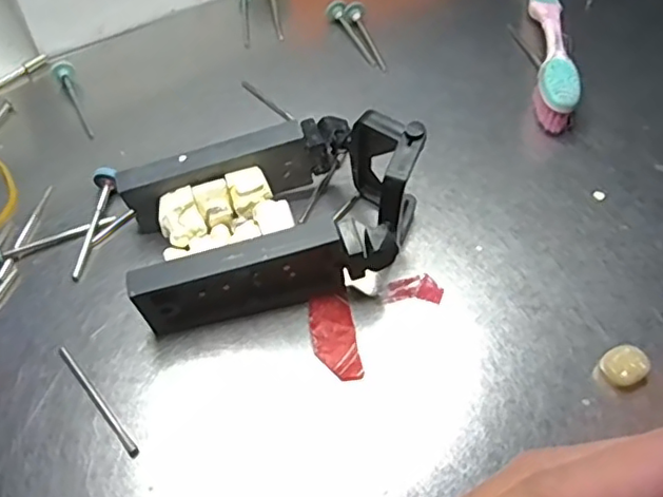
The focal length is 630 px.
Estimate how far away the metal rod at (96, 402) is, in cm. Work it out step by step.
Edge pixels: (58, 348), (137, 457)
Physical size ≈ 4.0 cm
Size in the image = √((137 - 58)² + (457 - 348)²) = 135 px
Distance from the camera = focal length · physical size / size in the image = 630 · 4.0 / 135 = 18.7 cm
